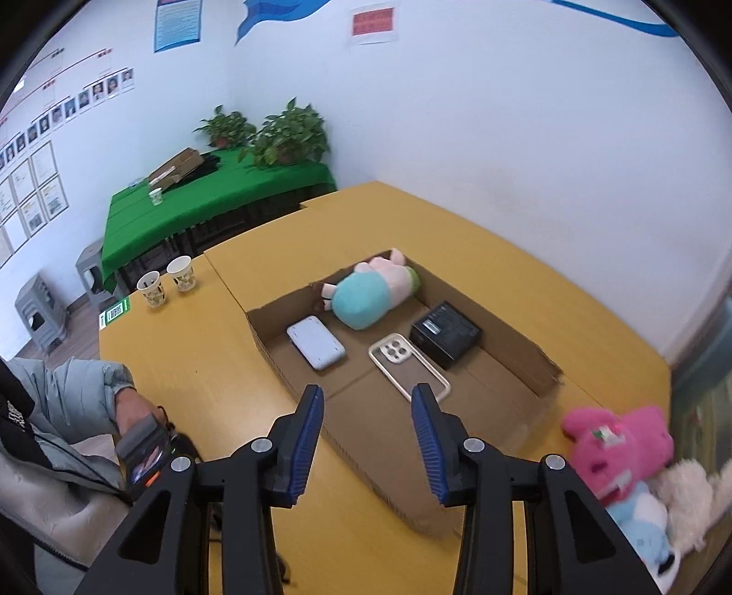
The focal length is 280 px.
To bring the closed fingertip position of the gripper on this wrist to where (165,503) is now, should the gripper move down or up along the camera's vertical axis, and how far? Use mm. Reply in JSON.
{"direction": "down", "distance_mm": 19}

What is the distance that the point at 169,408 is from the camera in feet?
1.314

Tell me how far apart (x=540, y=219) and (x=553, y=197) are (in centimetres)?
8.8

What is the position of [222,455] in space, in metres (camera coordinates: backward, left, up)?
(-0.361, 0.227, -0.214)

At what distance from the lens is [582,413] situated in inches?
14.93

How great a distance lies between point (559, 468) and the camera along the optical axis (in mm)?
64

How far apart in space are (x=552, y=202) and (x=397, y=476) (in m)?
0.808

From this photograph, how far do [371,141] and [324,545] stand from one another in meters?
1.281

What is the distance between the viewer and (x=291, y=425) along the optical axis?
0.096 m

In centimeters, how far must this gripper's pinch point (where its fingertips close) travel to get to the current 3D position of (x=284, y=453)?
5.6

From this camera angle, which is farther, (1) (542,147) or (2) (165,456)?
(1) (542,147)

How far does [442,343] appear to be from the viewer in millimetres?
476

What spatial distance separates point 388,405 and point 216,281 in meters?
0.518

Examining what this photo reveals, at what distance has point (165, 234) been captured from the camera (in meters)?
0.909

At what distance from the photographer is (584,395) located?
1.471 ft

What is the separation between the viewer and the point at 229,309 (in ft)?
1.887

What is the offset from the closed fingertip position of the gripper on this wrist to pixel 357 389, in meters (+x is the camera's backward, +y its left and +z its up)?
(-0.325, 0.017, -0.080)

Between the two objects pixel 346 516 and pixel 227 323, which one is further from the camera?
pixel 227 323

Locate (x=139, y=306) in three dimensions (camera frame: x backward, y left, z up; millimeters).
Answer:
(-571, 610, 32)

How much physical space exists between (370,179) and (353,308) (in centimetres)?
89.4

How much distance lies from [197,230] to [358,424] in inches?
49.46

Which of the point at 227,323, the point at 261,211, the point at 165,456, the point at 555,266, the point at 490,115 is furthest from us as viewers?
the point at 261,211

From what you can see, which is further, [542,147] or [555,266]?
[555,266]

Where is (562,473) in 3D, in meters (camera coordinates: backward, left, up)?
(-0.062, -0.061, -0.048)

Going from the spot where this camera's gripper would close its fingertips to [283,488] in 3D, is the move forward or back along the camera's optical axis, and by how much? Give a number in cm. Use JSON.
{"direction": "back", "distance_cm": 6.0}

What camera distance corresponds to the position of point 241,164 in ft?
4.406

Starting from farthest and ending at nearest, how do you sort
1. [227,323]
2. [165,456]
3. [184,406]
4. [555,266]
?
[555,266] → [227,323] → [184,406] → [165,456]
